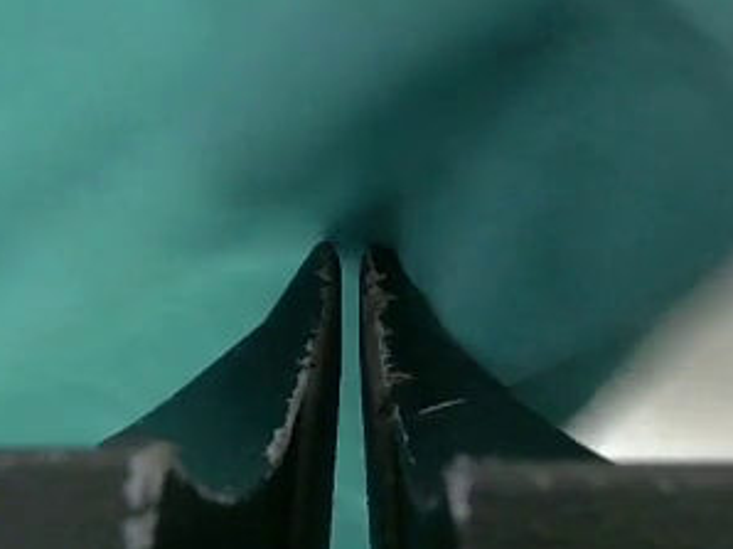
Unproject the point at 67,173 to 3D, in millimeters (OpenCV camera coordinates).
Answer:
(-61, -21, 195)

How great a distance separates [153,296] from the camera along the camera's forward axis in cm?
19.9

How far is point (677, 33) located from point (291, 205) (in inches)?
2.86

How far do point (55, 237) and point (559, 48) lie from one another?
4.64 inches

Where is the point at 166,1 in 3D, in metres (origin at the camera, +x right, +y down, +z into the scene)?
(-0.036, -0.049, 0.168)

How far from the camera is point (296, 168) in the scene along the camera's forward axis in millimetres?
169

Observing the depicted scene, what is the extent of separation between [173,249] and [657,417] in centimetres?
9.6

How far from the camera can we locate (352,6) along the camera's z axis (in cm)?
15.3

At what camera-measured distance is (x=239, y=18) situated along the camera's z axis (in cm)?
16.2

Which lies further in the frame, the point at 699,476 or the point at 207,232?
the point at 207,232

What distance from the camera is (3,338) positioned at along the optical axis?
227mm

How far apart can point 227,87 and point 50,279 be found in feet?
0.232

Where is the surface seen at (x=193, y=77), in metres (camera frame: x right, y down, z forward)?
(-0.031, -0.036, 0.171)

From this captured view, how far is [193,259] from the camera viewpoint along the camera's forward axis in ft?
0.623

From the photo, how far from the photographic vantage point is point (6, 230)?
0.211 meters

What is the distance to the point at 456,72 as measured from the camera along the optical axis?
14.9 centimetres

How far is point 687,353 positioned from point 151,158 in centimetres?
10.3

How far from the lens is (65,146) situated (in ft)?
0.628
